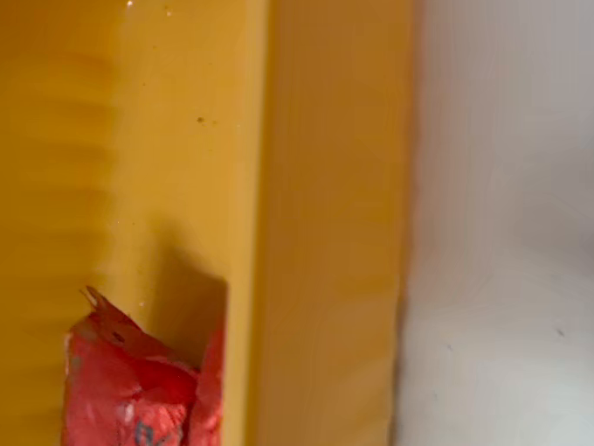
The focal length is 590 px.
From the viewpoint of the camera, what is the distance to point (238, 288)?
113 millimetres

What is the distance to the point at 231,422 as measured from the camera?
0.373 ft

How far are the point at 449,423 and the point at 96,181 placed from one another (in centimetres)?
15.8

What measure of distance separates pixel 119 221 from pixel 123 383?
0.217 feet

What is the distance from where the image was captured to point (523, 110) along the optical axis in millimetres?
134

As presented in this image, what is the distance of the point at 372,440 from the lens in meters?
0.152

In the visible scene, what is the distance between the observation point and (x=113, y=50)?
243 mm

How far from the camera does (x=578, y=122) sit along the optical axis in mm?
125

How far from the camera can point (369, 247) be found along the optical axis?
5.59 inches

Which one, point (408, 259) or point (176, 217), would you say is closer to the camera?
point (408, 259)

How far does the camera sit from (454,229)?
15.0cm

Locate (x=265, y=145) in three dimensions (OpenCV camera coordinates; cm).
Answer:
(-0.5, -1.3, 10.9)

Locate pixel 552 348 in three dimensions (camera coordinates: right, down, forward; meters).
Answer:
(0.061, 0.028, 0.132)

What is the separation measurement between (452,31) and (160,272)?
13.8 centimetres

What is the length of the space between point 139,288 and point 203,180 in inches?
1.98

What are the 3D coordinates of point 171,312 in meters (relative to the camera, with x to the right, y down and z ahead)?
(-0.041, 0.029, 0.229)

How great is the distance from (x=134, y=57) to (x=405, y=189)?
0.131 m

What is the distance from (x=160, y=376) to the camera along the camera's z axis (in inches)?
7.77
